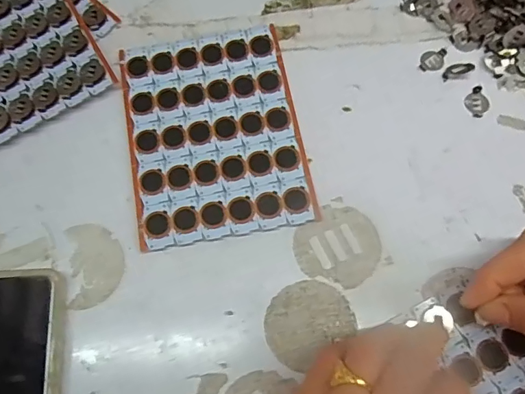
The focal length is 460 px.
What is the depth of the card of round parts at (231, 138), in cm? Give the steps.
Opposite edges: (195, 38), (231, 235)
Physical size ≈ 13.9 cm
Size in the image = sqrt((231 - 195)^2 + (235 - 38)^2) = 200 px
Distance = focal length * physical size / size in the image = 460 * 13.9 / 200 = 32.0 cm
